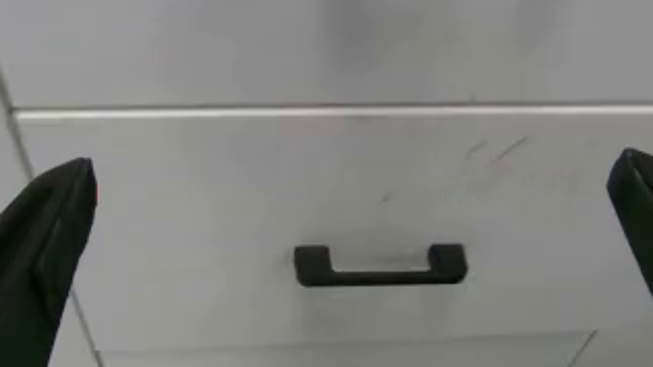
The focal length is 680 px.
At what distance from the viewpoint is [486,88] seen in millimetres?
332

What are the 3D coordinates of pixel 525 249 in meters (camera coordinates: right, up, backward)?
(0.126, -0.043, -0.430)

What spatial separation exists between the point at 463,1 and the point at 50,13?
17.3 cm

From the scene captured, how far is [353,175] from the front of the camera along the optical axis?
362 millimetres

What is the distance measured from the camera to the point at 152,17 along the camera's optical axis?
281 mm

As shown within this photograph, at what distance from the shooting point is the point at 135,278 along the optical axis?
0.401 meters

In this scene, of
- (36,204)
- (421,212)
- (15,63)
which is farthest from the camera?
(421,212)

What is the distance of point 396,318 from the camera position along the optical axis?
467mm

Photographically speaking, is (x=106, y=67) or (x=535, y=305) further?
(x=535, y=305)

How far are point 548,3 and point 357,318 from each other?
24.6cm

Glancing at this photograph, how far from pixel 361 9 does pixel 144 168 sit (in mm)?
136

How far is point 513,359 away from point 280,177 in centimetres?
28.5

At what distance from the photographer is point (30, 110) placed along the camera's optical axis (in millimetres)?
308

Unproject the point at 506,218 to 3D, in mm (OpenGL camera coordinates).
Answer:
(107, -22, -405)

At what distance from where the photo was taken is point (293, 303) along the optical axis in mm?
439

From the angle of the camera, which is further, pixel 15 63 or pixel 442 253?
pixel 442 253

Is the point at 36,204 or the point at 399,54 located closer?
the point at 36,204

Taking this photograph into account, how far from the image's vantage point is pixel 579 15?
1.014 ft

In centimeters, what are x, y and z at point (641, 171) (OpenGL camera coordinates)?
(5.4, 0.2, -11.8)

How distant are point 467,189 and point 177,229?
0.165 m

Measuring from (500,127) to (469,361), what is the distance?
24.5 centimetres

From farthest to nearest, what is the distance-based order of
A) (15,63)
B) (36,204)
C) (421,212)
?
1. (421,212)
2. (15,63)
3. (36,204)

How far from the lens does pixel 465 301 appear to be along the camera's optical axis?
1.524 ft
